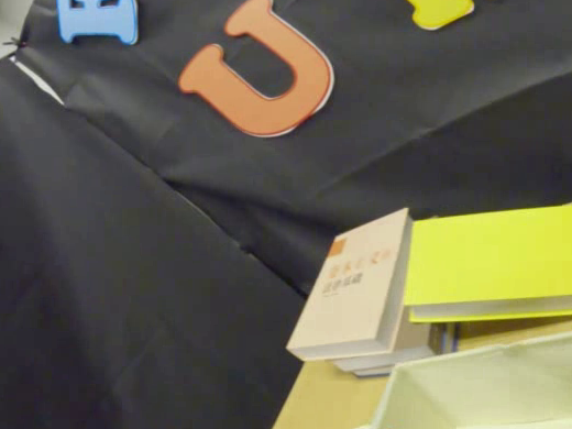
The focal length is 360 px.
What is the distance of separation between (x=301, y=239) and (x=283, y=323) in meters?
0.294

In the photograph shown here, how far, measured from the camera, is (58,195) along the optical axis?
2.384 ft

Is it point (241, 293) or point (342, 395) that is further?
point (241, 293)

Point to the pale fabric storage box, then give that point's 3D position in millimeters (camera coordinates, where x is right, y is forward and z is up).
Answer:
[523, 407], at (225, 225, -187)

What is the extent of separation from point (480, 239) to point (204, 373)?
69.3 centimetres

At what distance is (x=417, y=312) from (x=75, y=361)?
26.86 inches

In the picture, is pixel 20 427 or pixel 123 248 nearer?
pixel 20 427

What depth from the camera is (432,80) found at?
1.751 feet

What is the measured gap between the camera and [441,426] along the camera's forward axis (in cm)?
26.1

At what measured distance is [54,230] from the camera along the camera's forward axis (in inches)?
27.20

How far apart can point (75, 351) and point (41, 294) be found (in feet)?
0.534

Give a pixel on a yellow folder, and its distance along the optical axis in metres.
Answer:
[506, 260], 0.366 metres

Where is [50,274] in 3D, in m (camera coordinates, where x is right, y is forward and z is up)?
(-0.520, 0.646, -0.116)

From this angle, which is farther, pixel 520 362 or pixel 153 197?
pixel 153 197

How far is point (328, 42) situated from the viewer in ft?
1.853

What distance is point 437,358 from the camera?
0.790ft

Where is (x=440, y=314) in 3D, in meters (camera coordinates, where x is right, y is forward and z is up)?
(0.182, 0.371, -0.125)

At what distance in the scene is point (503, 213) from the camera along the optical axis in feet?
1.437

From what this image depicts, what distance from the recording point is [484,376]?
22.8 cm
